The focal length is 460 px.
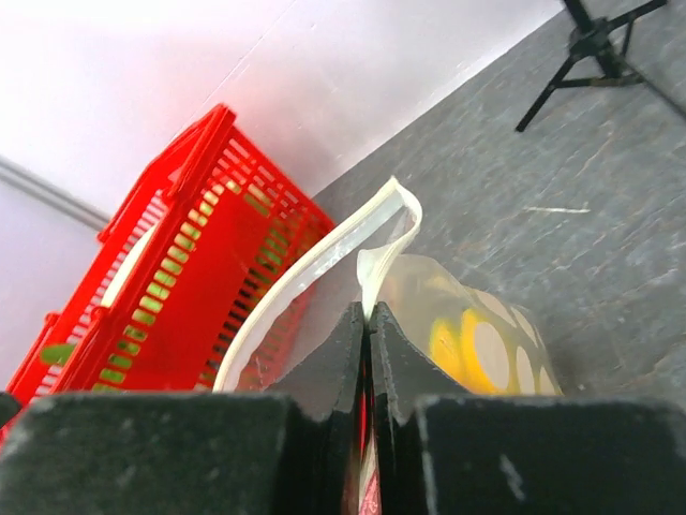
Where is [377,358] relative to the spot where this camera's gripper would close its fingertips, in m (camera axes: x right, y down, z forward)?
(0.000, 0.004, -0.051)

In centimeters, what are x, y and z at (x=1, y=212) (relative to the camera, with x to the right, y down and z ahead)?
(-60.3, -7.9, 85.4)

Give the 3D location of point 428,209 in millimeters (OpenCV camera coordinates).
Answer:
(105, -58, 563)

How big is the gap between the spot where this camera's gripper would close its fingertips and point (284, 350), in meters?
0.504

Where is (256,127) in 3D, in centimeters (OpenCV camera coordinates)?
(-14.3, -21.8, 78.6)

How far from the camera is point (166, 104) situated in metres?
0.772

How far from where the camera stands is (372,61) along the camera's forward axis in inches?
26.69

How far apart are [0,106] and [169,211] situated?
52.1 centimetres

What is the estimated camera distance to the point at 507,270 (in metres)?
0.424

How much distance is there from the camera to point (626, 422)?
31 millimetres

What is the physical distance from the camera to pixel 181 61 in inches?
28.13

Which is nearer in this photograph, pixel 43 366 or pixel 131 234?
pixel 43 366

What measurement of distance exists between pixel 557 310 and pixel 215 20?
0.594 metres

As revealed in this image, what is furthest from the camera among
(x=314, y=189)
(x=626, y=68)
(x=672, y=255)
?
(x=314, y=189)

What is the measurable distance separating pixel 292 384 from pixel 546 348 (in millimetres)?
325

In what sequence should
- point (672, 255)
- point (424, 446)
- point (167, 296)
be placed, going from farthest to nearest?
point (167, 296) > point (672, 255) > point (424, 446)

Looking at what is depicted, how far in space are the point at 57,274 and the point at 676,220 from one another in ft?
3.102

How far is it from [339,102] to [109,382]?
0.505 meters

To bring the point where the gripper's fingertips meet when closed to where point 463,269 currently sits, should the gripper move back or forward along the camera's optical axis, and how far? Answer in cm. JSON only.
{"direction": "forward", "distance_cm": 31.8}

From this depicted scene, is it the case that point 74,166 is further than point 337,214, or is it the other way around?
point 74,166

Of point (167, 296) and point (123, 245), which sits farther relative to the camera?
point (123, 245)

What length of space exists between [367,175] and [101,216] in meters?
0.579

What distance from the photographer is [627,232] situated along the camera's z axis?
354 mm

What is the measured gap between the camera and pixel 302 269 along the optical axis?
0.225m

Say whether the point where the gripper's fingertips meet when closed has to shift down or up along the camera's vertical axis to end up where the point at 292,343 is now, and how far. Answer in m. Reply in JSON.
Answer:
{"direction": "down", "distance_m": 0.100}

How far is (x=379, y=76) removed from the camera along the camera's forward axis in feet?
2.274

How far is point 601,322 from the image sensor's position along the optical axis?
0.334 meters
